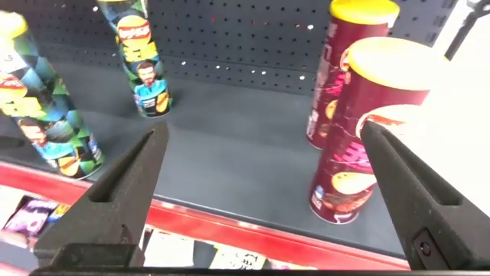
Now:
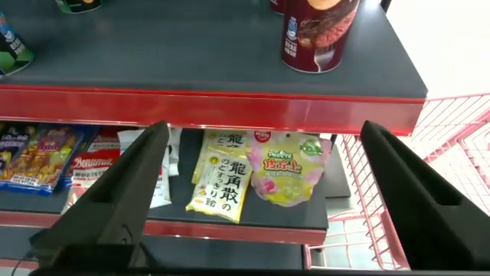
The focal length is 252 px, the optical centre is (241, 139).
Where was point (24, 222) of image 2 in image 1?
hidden
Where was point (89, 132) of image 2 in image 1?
hidden
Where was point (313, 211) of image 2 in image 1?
out of view
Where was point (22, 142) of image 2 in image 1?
hidden
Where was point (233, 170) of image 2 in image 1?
hidden
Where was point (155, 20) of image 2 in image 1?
[212, 133]
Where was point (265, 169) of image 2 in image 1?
hidden
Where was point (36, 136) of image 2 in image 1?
hidden
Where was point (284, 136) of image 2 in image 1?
hidden
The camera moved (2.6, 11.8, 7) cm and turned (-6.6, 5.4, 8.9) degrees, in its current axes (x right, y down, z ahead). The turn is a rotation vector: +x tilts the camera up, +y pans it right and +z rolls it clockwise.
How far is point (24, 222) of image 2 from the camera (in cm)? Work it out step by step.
Same point in image 1: hidden, so can't triangulate
Estimated depth ≈ 63.3 cm
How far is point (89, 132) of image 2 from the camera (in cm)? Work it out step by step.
Same point in image 1: hidden, so can't triangulate
Estimated depth ≈ 73.0 cm
